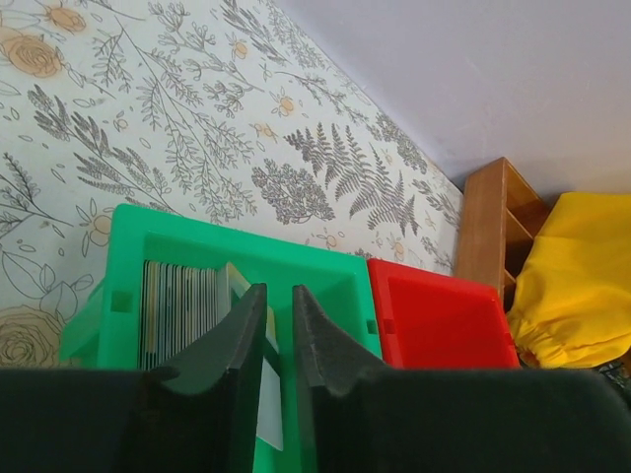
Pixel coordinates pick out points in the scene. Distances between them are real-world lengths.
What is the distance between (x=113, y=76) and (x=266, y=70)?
0.138m

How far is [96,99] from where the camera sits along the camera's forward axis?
9.33 inches

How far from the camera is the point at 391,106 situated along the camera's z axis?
475mm

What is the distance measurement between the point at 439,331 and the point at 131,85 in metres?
0.257

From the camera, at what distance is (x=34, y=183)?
197 millimetres

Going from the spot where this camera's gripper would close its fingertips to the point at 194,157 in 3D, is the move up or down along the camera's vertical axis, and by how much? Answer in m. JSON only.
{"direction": "up", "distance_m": 0.071}

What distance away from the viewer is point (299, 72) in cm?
38.4

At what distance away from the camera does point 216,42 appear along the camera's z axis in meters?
0.326

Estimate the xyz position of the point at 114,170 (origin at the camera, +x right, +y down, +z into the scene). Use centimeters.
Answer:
(-11.1, -3.6, 22.7)

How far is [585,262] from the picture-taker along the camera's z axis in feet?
1.301

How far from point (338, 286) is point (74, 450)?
0.179m

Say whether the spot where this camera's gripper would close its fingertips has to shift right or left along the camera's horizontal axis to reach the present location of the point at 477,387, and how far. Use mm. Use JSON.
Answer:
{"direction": "right", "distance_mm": 25}

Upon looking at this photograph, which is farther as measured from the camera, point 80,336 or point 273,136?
point 273,136

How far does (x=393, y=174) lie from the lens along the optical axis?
16.53 inches

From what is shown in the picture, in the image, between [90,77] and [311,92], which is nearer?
[90,77]

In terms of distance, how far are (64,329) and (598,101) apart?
1.585ft

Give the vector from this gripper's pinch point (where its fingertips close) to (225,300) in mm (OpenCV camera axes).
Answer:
(-23, 5, 18)

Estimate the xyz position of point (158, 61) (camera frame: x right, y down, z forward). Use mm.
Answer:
(-107, -119, 280)

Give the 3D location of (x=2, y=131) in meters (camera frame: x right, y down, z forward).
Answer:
(-0.153, -0.052, 0.196)

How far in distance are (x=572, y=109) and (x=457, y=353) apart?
0.297 meters

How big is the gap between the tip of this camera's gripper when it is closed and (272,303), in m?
0.074

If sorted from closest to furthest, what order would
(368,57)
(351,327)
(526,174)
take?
(351,327) < (368,57) < (526,174)

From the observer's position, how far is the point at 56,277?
0.187 meters

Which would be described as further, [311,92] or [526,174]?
[526,174]

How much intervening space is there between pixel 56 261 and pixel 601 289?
0.382 metres

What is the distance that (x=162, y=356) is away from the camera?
0.477 ft

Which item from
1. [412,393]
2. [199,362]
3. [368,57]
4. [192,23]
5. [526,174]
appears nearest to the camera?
[412,393]
